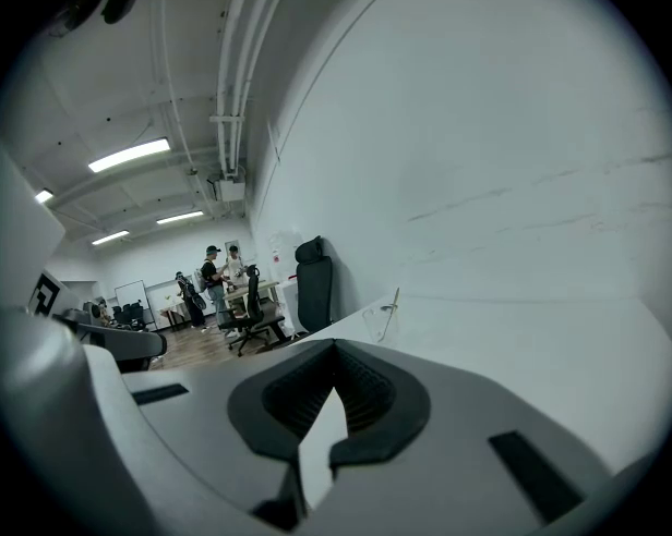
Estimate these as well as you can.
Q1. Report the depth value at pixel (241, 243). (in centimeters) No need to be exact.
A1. Close to 452 cm.

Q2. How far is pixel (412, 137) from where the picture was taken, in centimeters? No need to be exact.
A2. Around 44 cm.

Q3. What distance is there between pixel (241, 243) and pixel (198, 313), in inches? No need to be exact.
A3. Straight line: 95 in.

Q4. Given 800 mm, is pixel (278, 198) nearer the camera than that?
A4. no

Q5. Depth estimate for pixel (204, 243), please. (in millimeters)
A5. 4012 mm or so.

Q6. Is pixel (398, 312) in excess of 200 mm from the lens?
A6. yes

